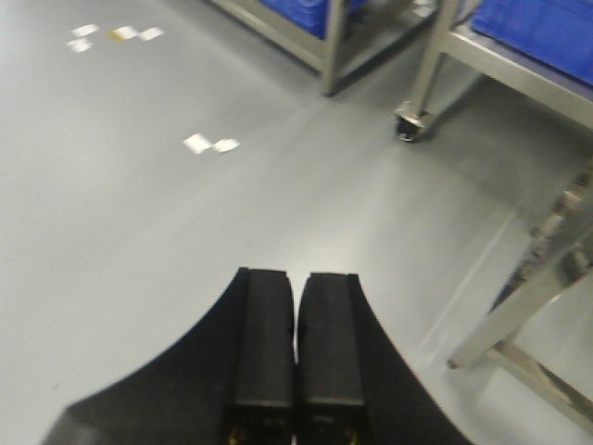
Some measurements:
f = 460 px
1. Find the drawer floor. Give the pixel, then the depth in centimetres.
Not visible
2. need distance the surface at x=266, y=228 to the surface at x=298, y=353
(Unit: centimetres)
Approx. 108.4 cm
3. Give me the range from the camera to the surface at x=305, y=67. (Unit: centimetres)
Approx. 158.8 cm
